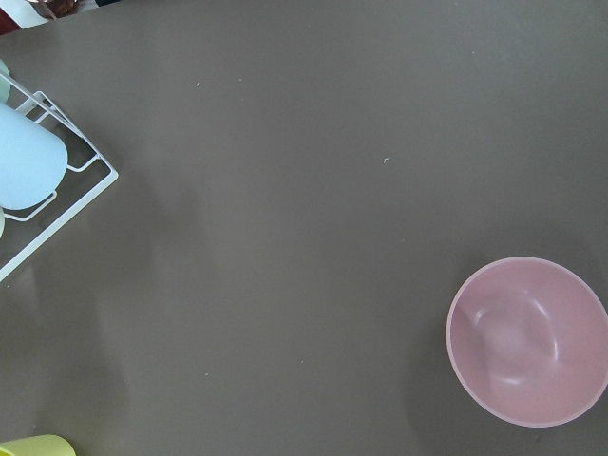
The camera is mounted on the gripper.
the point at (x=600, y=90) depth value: 456 mm
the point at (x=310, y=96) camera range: 467 mm
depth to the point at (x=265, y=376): 408 mm
